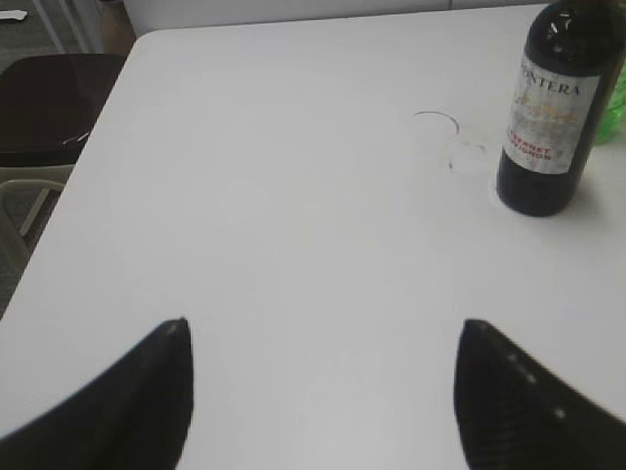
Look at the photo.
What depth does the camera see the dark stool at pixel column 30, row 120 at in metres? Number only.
0.955

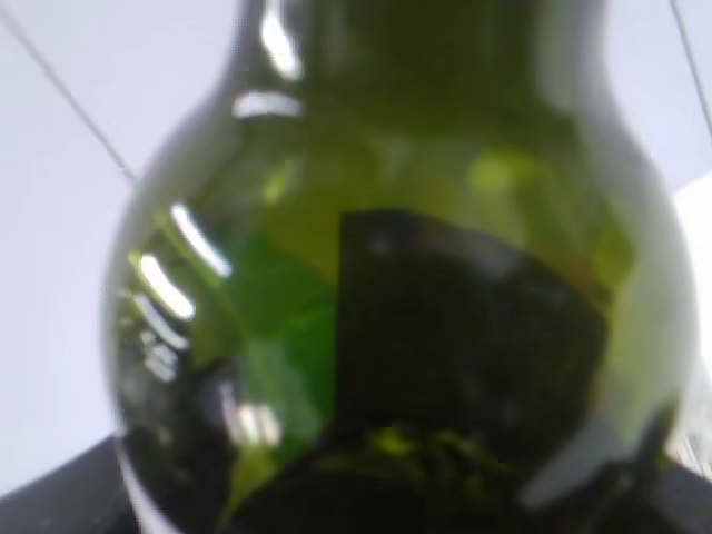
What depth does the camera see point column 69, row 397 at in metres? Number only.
0.460

